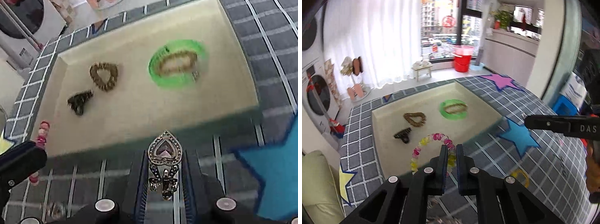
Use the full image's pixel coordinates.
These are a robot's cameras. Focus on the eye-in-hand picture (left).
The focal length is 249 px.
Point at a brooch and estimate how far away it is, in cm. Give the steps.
Position in the image: (166, 163)
Opposite edges: (165, 131), (165, 199)
Apparent size = 199 - 131 = 68 px
Real size ~ 3.7 cm
Depth = focal length * real size / apparent size = 249 * 3.7 / 68 = 13.5 cm
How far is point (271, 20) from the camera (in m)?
0.305
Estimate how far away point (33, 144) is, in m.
0.175
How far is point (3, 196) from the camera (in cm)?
13.1
